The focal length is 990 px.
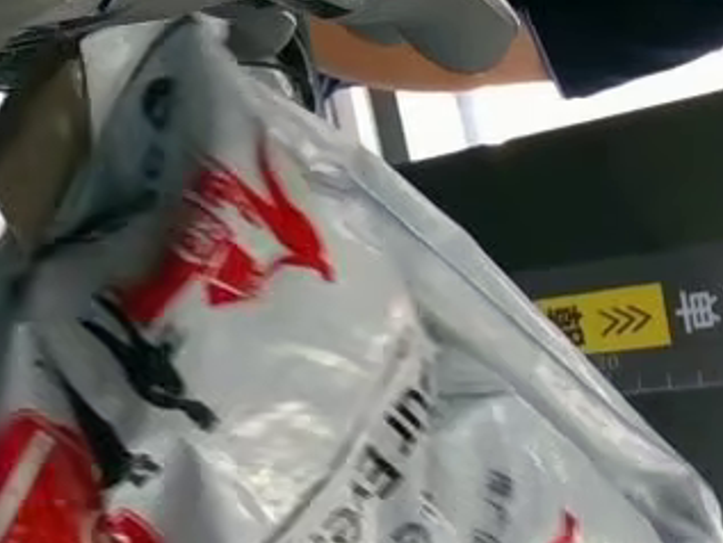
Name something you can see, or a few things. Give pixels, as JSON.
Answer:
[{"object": "package", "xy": [247, 507]}]

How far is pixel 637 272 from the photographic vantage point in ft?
1.070

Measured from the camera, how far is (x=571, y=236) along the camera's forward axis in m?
0.331

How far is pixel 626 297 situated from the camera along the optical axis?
1.079 feet

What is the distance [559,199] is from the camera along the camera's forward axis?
33.0 centimetres

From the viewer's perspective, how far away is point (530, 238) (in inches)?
13.17

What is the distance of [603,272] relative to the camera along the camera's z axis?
1.081 feet

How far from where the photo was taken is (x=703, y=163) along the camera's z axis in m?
0.315
